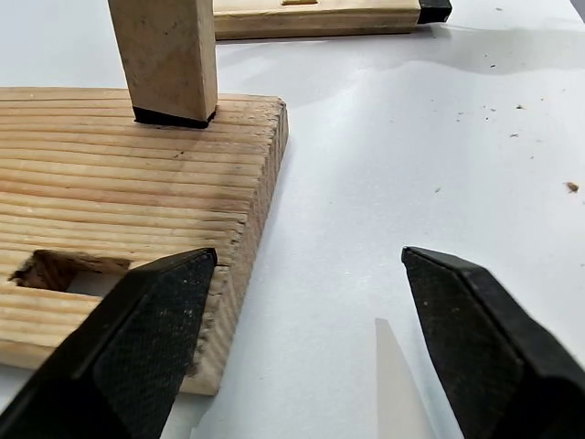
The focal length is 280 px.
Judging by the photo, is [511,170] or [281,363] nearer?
[281,363]

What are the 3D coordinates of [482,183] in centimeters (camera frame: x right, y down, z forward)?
(9.5, -2.8, 14.6)

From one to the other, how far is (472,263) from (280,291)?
7.1 cm

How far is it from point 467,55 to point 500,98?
2.68 inches

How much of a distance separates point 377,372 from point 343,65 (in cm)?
22.3

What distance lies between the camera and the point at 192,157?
13.2 centimetres

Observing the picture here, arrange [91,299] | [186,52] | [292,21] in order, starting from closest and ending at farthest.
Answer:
[91,299]
[186,52]
[292,21]

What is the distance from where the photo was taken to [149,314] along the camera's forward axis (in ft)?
0.203

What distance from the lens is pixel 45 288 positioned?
0.106 metres

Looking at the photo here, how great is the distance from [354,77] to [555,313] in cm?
19.3

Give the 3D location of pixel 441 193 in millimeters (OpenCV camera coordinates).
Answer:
(73, -22, 142)

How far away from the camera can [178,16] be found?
0.114 metres

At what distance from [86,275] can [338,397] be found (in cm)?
11.1

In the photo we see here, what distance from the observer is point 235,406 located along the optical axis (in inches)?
3.63

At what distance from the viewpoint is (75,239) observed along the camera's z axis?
106 millimetres

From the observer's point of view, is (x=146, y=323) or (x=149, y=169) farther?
(x=149, y=169)

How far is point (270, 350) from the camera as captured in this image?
0.103 m

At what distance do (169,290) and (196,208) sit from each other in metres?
0.052

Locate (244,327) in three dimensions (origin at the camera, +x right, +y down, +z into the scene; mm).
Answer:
(-22, 36, 108)

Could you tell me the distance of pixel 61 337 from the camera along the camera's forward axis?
0.084 metres

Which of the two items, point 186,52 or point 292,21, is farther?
point 292,21

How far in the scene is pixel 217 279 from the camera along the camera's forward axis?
0.307 feet

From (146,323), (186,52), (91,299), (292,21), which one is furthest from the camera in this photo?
(292,21)
